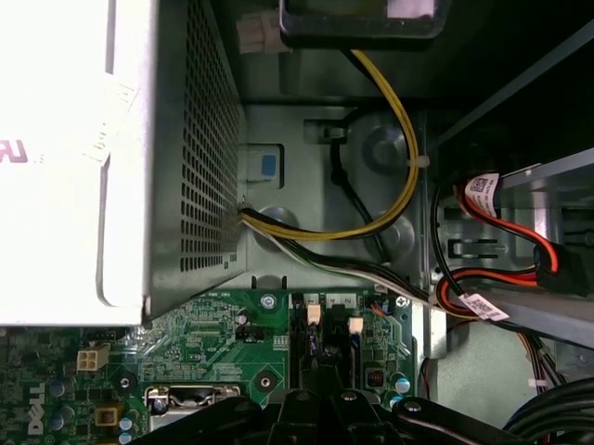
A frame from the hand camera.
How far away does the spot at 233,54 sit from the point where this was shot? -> Approximately 15.6 cm.
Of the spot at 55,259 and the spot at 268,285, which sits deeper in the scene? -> My answer is the spot at 268,285.
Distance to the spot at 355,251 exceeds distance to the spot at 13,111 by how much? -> by 15.2 cm
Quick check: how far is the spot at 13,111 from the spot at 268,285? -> Looks like 16.1 cm.
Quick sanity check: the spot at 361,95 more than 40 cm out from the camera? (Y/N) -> N
